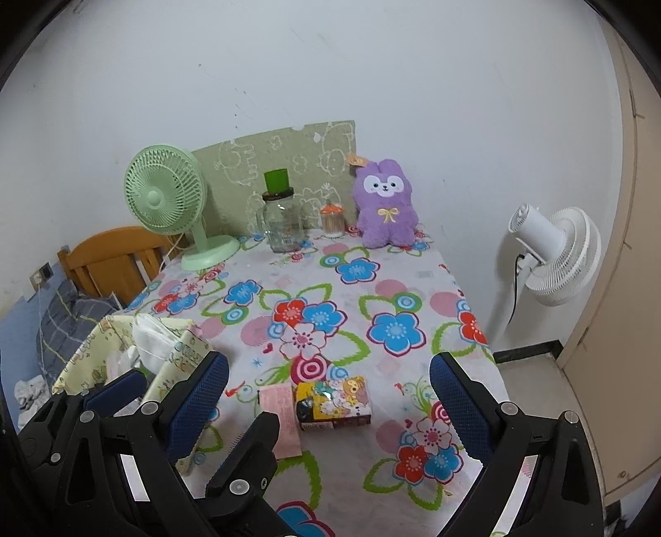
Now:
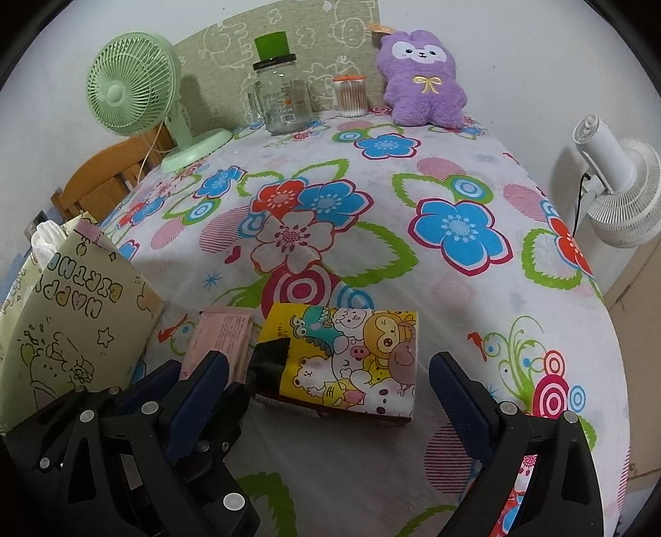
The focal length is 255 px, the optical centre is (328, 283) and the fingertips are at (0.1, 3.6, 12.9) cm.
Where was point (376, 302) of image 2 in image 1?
[349, 373]
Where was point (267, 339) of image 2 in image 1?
[302, 398]
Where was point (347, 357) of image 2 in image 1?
[339, 398]
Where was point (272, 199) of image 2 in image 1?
[285, 313]
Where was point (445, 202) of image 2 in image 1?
[389, 314]
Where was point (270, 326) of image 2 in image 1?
[302, 392]
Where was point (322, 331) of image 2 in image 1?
[326, 390]
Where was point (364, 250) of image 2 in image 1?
[342, 347]
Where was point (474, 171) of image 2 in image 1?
[413, 287]
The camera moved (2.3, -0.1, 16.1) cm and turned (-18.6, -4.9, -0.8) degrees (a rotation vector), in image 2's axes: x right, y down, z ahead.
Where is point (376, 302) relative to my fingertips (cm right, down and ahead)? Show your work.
Same point in image 1: (349, 373)
Lens distortion: too large to triangulate
Depth: about 14.4 cm
Right of the camera = (x - centre x) * depth / focal length = (376 - 328) * 14.4 / 255 = 2.7 cm
Down from the camera = (y - centre y) * depth / focal length = (302 - 283) * 14.4 / 255 = 1.1 cm
From the fingertips = (right, down, depth) - fingertips = (2.7, 1.1, 14.4) - (0.1, 3.6, 12.9) = (2.6, -2.5, 1.5) cm
Would closing now pinch that exact spot? no
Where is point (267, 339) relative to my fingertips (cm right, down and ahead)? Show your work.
Same point in image 1: (302, 398)
Lens distortion: small
Corrected for the turn = (302, 398) rotated by (18.6, 4.9, 0.8) degrees = (324, 308)
Parallax in x = 324 - 267 = 57 px
Pixels from centre = 324 - 328 = -4 px
Depth = (focal length * move right - pixels from centre * move ahead) / parallax = (255 * 2.3 - (-4) * 16.1) / 57 = (586.5 - (-64.4)) / 57 = 650.9 / 57 = 11.4 cm
Right of the camera = (x - centre x) * depth / focal length = (267 - 328) * 11.4 / 255 = -2.7 cm
Down from the camera = (y - centre y) * depth / focal length = (339 - 283) * 11.4 / 255 = 2.5 cm
From the fingertips = (right, down, depth) - fingertips = (-2.7, 2.5, 11.4) - (0.1, 3.6, 12.9) = (-2.8, -1.1, -1.5) cm
Would closing now pinch that exact spot? maybe
